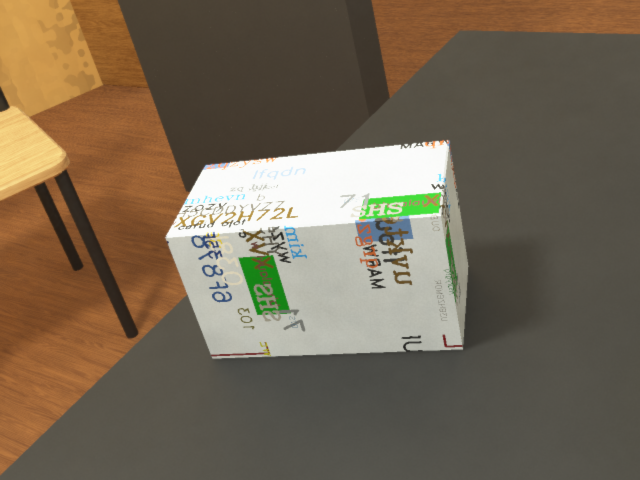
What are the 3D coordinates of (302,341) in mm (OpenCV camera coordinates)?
(-8, 48, 401)

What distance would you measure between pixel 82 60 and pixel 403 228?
3051 mm

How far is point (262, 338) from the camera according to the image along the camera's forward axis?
0.405 meters

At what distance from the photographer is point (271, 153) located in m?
2.113

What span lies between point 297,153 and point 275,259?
170.2 centimetres

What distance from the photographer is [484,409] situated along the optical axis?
355mm

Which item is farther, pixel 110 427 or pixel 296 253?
pixel 110 427

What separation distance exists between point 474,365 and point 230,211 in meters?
0.129

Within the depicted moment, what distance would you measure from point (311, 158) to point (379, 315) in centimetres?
8.4

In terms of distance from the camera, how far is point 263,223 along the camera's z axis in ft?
1.211

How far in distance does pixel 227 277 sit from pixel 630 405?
180mm

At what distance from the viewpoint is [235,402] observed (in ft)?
1.284

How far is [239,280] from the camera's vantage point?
0.386 metres

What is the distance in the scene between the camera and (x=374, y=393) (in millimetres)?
377

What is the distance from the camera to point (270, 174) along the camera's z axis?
15.91 inches

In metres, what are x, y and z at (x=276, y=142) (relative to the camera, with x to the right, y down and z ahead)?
(-0.107, -0.239, 2.080)

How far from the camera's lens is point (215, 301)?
1.300ft

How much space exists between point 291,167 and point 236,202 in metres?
0.034

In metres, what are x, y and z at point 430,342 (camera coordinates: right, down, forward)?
(0.050, 0.047, 0.387)

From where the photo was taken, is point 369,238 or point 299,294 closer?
point 369,238
